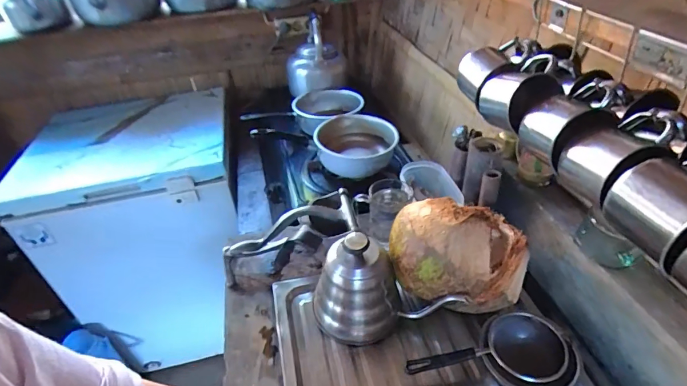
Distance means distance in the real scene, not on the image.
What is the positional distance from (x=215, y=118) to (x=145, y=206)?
0.353m

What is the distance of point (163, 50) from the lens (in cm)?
144.3

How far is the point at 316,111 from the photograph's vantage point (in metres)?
1.273

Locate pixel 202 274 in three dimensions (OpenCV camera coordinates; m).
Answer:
(-0.420, 0.243, 1.200)

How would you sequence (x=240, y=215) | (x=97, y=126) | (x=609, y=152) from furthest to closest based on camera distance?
(x=97, y=126) → (x=240, y=215) → (x=609, y=152)

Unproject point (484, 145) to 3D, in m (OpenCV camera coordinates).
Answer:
(0.253, -0.084, 0.720)

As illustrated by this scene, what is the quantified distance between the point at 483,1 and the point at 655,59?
618 mm

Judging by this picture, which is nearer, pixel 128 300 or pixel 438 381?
pixel 438 381

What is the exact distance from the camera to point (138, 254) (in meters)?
1.150

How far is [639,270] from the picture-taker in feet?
1.751

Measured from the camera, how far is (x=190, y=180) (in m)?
1.074

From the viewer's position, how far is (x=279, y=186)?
977 mm

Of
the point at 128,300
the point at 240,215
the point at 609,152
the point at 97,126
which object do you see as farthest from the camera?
the point at 97,126

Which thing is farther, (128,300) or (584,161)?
(128,300)

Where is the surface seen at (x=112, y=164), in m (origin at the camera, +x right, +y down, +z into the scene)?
(-0.648, -0.079, 1.128)

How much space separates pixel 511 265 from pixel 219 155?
2.763 ft

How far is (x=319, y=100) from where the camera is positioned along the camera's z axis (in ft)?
4.066

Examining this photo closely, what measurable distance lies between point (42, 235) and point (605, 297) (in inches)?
50.97

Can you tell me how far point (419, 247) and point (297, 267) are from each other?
0.908 feet

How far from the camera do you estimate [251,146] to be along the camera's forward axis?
1.257 m

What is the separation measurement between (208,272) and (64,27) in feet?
3.240

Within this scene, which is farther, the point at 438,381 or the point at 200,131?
the point at 200,131

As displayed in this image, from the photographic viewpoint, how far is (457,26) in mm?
1022
